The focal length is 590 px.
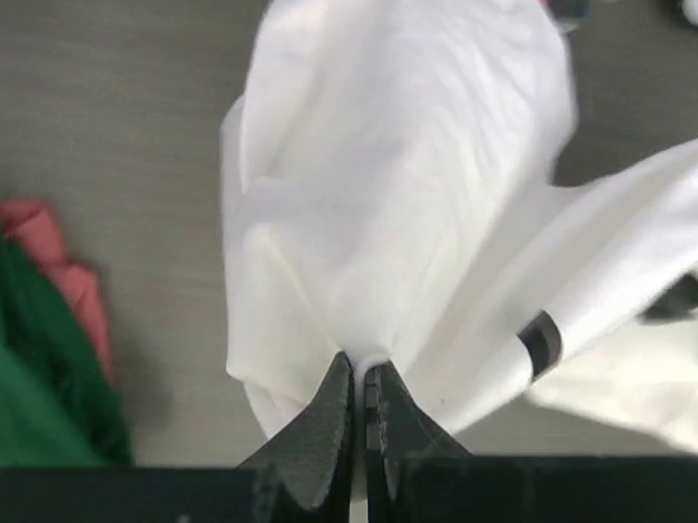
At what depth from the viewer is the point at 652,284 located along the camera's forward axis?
164 millimetres

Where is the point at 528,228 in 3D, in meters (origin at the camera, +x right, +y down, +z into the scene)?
(0.054, -0.010, 0.178)

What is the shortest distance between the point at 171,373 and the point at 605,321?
35.5cm

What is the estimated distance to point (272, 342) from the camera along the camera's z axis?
6.57 inches

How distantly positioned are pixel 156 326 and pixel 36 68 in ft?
0.63

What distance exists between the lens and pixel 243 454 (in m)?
0.45

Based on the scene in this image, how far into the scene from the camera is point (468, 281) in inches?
6.71

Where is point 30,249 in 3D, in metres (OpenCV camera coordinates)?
(-0.217, -0.008, 0.414)

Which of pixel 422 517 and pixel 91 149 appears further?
pixel 91 149

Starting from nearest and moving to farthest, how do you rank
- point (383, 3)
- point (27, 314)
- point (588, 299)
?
point (588, 299) < point (383, 3) < point (27, 314)

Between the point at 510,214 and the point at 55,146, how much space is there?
357mm

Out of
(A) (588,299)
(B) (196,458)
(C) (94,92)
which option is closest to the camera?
(A) (588,299)

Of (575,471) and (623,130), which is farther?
(623,130)

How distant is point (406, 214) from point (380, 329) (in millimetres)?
33

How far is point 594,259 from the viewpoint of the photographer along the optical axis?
0.547 feet

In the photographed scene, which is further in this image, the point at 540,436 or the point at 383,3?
the point at 540,436

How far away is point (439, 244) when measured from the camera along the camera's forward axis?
0.16 metres

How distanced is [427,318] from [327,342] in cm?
2.8

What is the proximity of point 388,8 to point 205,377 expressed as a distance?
32.1 cm

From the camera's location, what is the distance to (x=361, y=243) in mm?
154

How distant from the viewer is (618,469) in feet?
0.11

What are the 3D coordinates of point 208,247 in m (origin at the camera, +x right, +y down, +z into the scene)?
(-0.101, -0.009, 0.434)

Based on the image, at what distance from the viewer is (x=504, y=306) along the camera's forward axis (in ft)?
0.55
